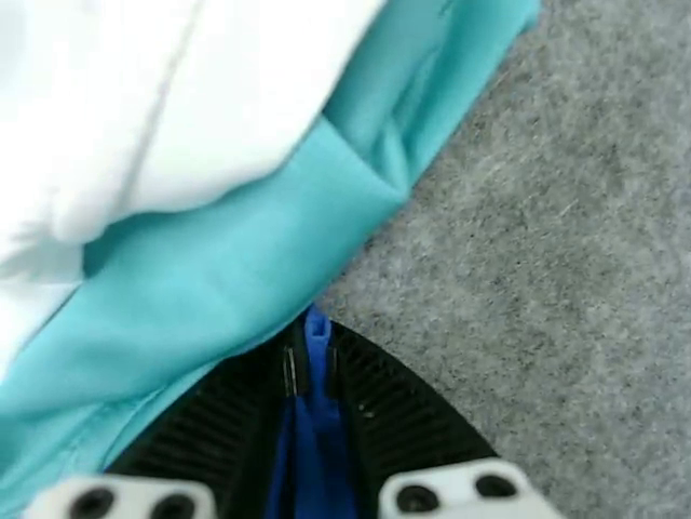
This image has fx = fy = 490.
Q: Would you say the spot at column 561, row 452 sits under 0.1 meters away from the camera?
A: no
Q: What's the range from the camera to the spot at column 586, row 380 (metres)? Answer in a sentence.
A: It's 0.143 meters away.
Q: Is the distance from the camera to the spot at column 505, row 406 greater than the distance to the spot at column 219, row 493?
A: yes
